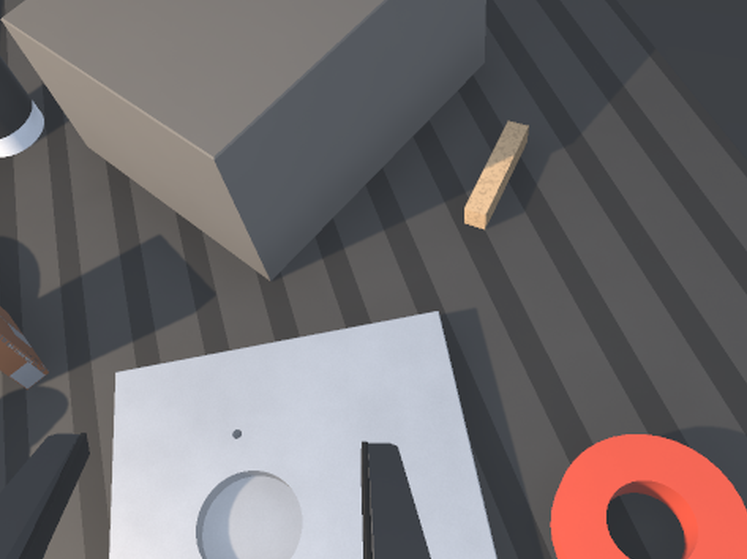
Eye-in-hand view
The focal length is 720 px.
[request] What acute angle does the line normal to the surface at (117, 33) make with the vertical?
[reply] 0°
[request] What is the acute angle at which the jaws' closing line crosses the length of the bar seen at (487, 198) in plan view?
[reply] 64°
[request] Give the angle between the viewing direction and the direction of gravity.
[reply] 31°
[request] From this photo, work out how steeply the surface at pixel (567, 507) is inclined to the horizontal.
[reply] 0°
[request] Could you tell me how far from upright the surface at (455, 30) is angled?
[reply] 0°
